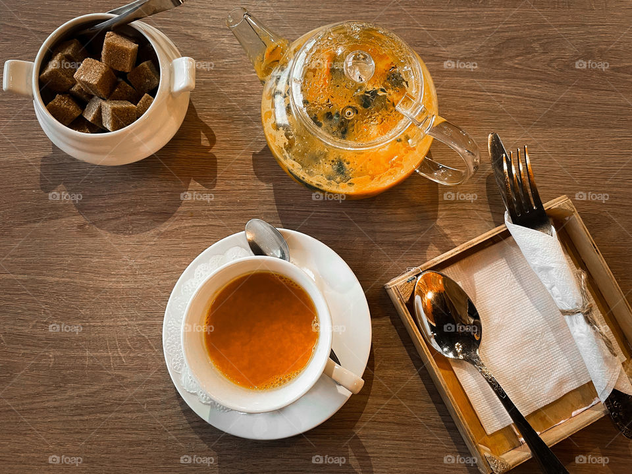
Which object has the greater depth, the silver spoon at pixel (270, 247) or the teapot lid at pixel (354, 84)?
The silver spoon is farther.
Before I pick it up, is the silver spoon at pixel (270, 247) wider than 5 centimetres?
no
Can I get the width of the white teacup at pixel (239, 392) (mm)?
106 millimetres wide.
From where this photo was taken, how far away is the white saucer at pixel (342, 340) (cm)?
Maybe 49.8 centimetres.
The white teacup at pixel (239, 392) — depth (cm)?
Roughly 45.7 centimetres.
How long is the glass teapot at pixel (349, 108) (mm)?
around 193 millimetres
